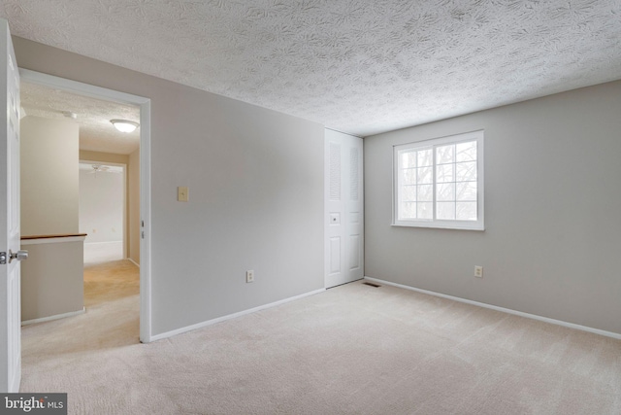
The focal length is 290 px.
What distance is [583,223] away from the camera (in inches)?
109

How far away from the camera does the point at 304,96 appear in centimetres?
302

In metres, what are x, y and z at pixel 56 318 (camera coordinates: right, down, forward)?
(-2.70, 1.18, 3.10)

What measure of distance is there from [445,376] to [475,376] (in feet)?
0.69

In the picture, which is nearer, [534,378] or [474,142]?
[534,378]

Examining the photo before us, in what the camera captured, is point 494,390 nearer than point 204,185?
Yes

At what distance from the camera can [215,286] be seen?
296 cm

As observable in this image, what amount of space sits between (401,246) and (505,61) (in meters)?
2.62

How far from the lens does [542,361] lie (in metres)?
2.23

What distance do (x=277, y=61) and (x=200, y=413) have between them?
7.97 feet

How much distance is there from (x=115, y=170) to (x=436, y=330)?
952 centimetres

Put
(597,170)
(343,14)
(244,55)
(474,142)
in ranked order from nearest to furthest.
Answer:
(343,14) → (244,55) → (597,170) → (474,142)

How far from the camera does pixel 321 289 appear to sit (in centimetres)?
404

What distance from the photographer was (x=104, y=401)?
1755 millimetres

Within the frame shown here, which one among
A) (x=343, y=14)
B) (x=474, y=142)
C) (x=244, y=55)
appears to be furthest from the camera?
(x=474, y=142)

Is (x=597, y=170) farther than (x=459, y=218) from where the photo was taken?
No

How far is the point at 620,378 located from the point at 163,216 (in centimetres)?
366

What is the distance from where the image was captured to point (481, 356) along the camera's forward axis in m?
2.30

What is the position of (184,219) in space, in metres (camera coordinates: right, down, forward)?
(-1.18, 0.11, 2.74)

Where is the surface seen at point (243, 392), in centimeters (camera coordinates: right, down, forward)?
(-43, 117, 185)

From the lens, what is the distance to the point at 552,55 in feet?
7.13

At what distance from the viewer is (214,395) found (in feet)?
5.98

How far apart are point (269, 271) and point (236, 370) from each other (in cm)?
140
